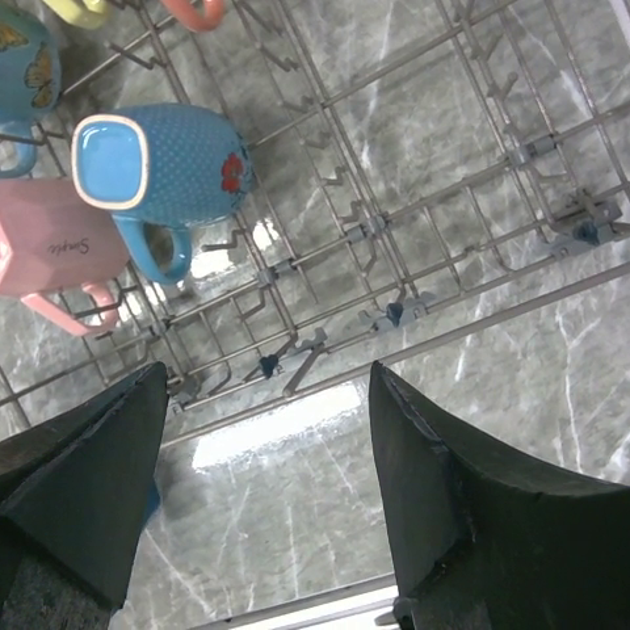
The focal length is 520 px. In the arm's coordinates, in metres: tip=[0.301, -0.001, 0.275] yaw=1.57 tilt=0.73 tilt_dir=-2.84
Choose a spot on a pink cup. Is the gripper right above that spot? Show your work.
Pink cup: pixel (24, 239)
Going straight down, the gripper lands at: (368, 275)
Offset right in the picture ≈ -0.189 m
Offset up in the picture ≈ 0.033 m
Picture right, in the arm's axes = (cos(yaw), sin(yaw)) = (cos(1.57), sin(1.57)) = (0.001, 1.000)
Picture up, in the arm's axes = (-sin(yaw), cos(yaw)) = (-1.000, 0.001)
Move = offset right × picture right + offset up × picture up = -0.189 × (0.001, 1.000) + 0.033 × (-1.000, 0.001) = (-0.033, -0.189) m
Goal = tip + move = (0.301, -0.001) + (-0.033, -0.189) = (0.268, -0.190) m
Distance to move = √((-0.033)² + (-0.189)²) = 0.192 m
Lined up (within 0.02 m)? 0.192 ≥ 0.02, so no
